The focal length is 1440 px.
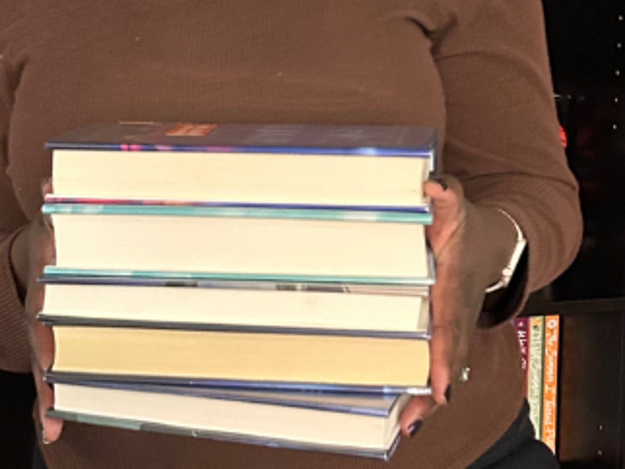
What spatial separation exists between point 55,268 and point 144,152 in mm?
102

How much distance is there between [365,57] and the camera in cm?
112

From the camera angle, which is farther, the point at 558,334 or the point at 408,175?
the point at 558,334

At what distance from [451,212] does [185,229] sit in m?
0.17

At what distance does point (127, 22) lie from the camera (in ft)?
3.81

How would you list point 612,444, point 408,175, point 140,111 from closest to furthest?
point 408,175 < point 140,111 < point 612,444

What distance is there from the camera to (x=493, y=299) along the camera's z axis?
1112 millimetres

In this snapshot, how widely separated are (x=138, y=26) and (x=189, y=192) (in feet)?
0.93

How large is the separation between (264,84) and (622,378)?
0.85m

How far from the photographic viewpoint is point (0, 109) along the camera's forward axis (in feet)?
4.05

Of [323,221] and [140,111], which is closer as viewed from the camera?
[323,221]

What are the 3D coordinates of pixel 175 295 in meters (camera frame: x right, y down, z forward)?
(-0.09, 0.04, 0.93)

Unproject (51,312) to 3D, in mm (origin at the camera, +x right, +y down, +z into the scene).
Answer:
(-173, 52, 953)

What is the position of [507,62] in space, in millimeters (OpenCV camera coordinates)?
(157, -139, 1159)

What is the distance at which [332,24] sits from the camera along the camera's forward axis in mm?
1131

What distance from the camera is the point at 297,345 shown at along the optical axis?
3.06 feet

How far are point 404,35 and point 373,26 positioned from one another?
26 mm

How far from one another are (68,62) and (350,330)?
385mm

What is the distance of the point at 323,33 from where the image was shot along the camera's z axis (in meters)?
1.13

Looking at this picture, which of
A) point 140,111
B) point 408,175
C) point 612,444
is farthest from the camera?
point 612,444

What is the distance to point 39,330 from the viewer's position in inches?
39.4

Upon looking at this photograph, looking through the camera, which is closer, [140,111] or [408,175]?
[408,175]

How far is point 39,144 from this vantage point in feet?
3.81
